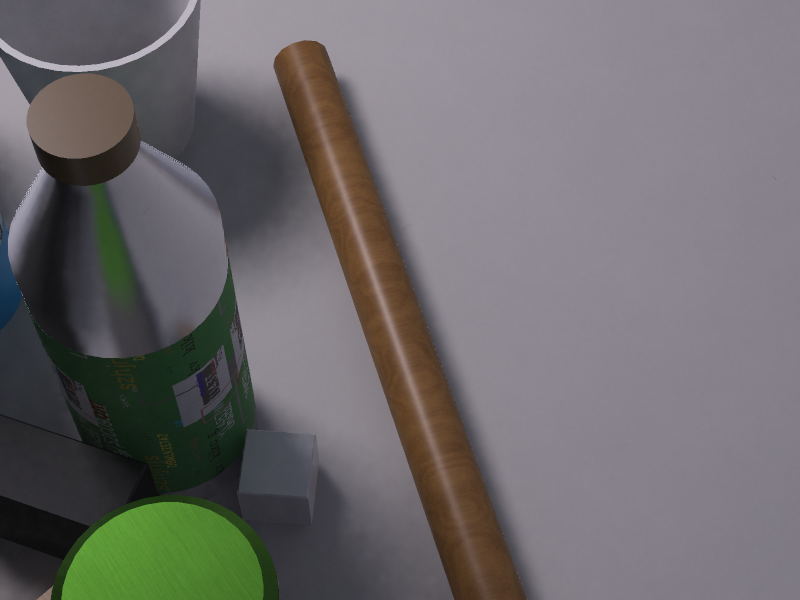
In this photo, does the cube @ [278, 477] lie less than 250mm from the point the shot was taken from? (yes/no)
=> no
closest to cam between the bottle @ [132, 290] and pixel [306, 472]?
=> the bottle @ [132, 290]
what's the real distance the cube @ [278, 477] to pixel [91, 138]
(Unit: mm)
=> 180mm
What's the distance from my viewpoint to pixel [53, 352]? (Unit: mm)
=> 500mm
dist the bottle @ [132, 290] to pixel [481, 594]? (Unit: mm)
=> 173mm
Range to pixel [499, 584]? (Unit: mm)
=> 545mm
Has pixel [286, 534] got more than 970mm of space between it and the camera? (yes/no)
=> no
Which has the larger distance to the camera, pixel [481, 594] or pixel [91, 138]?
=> pixel [481, 594]
